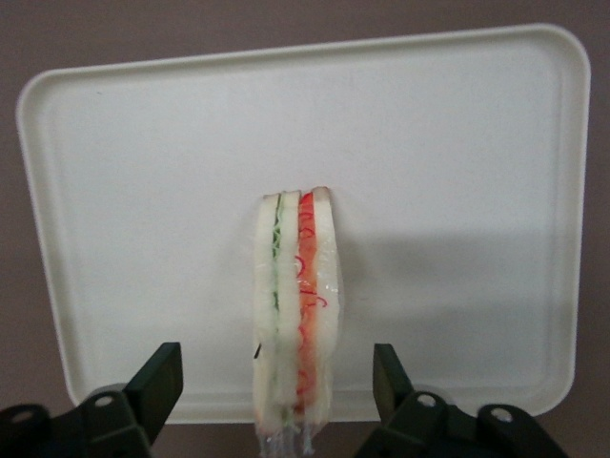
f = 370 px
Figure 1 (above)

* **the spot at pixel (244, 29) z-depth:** 25 cm
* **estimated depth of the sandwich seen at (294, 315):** 20 cm
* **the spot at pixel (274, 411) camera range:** 19 cm
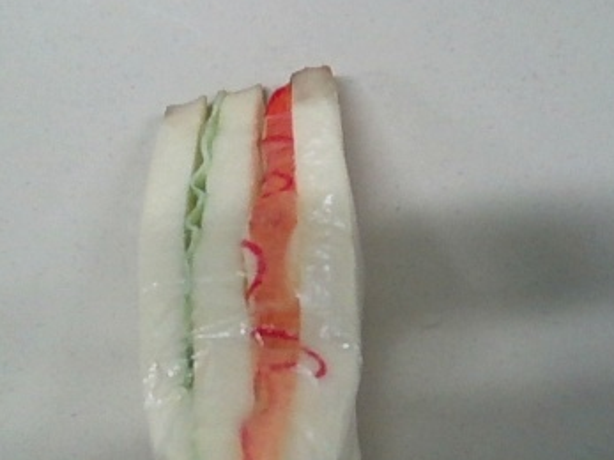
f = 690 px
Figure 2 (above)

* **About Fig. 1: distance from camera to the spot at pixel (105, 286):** 28 cm
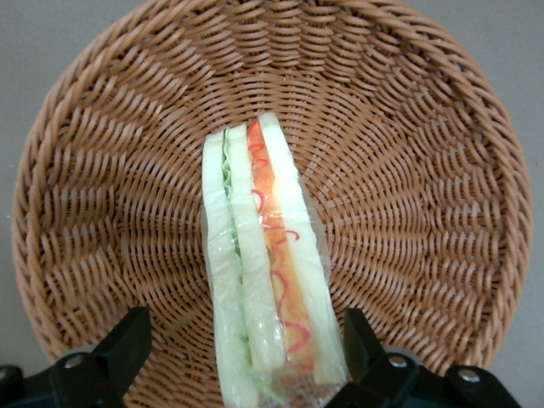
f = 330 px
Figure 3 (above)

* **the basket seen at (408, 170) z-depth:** 23 cm
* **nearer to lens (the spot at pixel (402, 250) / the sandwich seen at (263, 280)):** the sandwich seen at (263, 280)
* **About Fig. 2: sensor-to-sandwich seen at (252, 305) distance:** 14 cm
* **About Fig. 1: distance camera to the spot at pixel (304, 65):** 25 cm
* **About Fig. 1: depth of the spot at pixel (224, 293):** 28 cm
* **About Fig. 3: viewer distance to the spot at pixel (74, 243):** 20 cm
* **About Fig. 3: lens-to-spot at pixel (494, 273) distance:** 20 cm
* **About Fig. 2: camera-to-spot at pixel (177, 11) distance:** 20 cm
